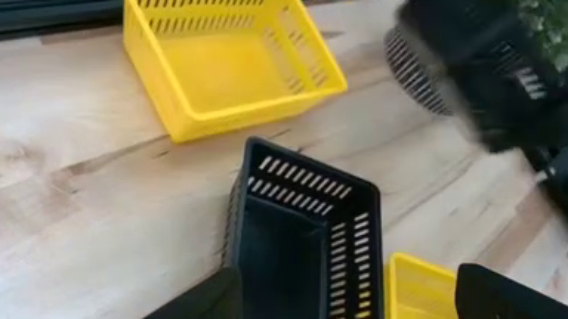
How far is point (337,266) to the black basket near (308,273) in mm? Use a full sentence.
Going straight from point (337,266) to the black basket near (308,273) covers 23 millimetres.

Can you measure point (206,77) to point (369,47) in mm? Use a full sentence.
In the real scene, point (206,77) and point (369,47) are separated by 223 millimetres, point to point.

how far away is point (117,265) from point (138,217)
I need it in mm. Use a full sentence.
The estimated distance from point (117,265) to point (138,217) is 35 millimetres.

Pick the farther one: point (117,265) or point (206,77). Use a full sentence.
Checking point (117,265) against point (206,77), the farther from the camera turns out to be point (206,77).

